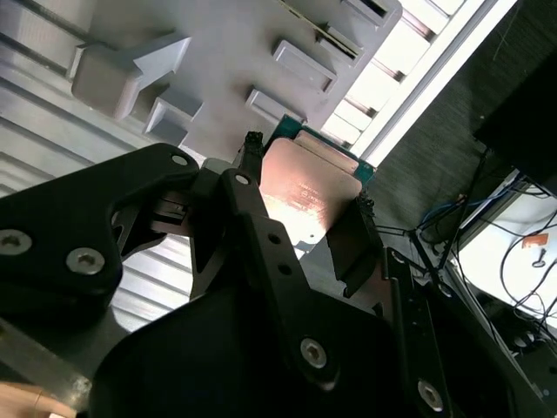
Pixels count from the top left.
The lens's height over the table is 32 centimeters.
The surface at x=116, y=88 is 14 centimeters above the table.
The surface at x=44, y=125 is 0 centimeters above the table.
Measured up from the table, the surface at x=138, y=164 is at 24 centimeters.
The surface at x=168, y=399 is 30 centimeters above the table.
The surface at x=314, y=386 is 29 centimeters above the table.
